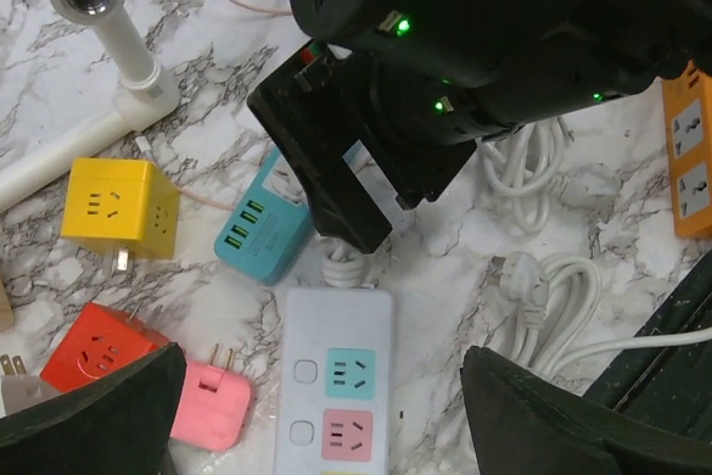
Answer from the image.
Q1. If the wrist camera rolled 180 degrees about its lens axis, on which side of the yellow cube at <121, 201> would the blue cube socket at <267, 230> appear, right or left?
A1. Left

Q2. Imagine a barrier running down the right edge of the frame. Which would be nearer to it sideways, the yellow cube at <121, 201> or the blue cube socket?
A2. The blue cube socket

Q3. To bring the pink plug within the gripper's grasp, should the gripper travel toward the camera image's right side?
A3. No

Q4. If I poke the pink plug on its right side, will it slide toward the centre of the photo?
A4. No

